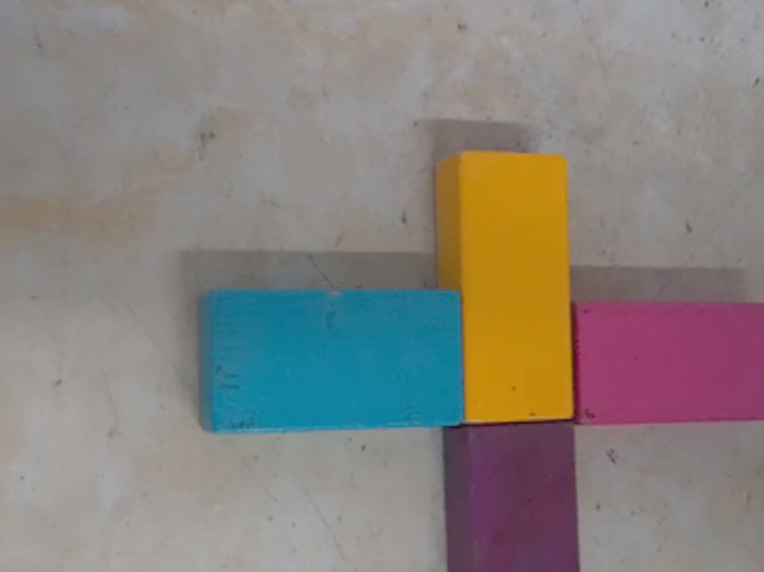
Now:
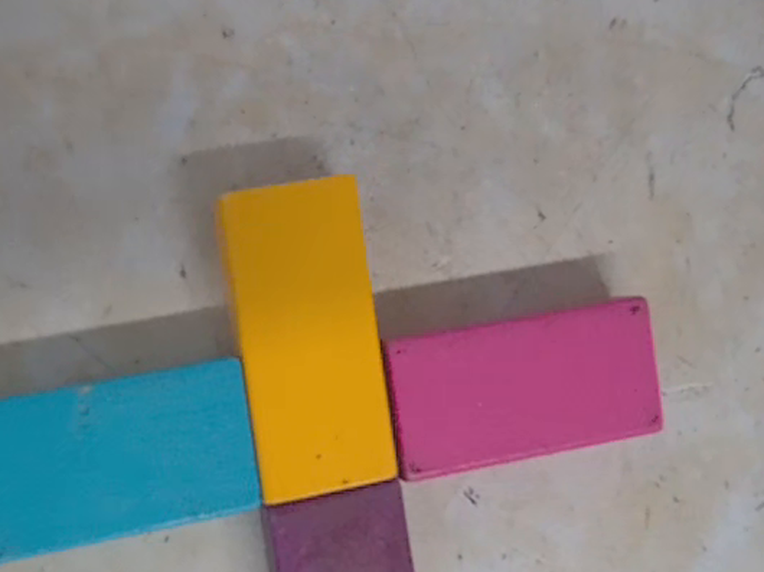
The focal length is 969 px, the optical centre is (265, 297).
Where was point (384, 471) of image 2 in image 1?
[563, 411]
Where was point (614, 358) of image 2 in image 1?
[748, 352]
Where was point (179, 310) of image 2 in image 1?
[397, 249]
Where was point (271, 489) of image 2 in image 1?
[473, 409]
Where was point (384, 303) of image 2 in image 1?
[572, 270]
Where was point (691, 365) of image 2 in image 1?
out of view
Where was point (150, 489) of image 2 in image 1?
[375, 391]
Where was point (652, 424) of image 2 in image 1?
out of view
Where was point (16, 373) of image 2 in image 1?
[257, 279]
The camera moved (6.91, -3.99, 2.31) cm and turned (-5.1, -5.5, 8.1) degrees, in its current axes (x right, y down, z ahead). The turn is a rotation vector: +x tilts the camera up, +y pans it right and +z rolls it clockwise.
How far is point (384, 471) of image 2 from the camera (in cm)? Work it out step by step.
In image 1: (563, 411)
Lens distortion: small, but non-square pixels can throw off triangulation
Estimated depth ≈ 19.8 cm
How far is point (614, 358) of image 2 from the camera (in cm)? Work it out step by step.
In image 1: (748, 352)
Lens distortion: small
Corrected for the turn = (748, 352) rotated by (5.1, 5.5, -8.1) degrees = (868, 187)
Disparity in x = 868 - 614 = 254 px
Pixels from centre = 868 - 265 = 603 px
Depth = (focal length * move right - pixels from centre * move ahead) / disparity = (969 * 6.91 - 603 * 2.31) / 254 = (6695.79 - 1392.93) / 254 = 5302.86 / 254 = 20.9 cm
